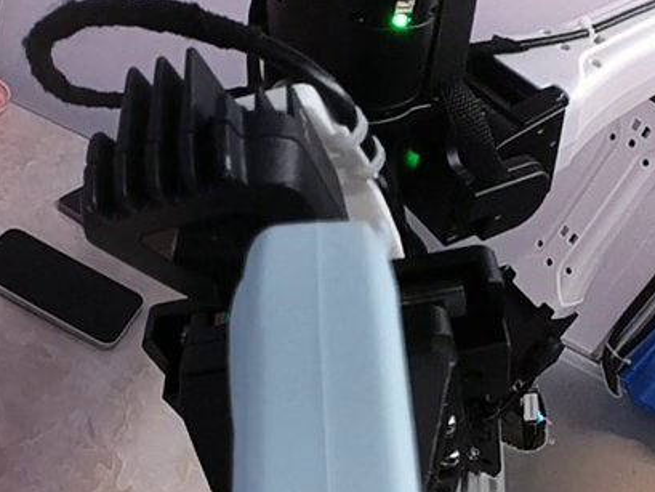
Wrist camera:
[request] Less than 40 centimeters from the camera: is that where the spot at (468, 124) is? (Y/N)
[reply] Y
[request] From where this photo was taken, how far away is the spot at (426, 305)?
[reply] approx. 14.0 centimeters
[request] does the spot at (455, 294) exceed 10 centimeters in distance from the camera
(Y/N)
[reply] Y
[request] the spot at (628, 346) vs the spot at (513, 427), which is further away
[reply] the spot at (628, 346)
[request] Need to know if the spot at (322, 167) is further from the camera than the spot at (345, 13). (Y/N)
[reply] N
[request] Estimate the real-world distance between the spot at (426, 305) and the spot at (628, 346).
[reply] approx. 71.1 centimeters
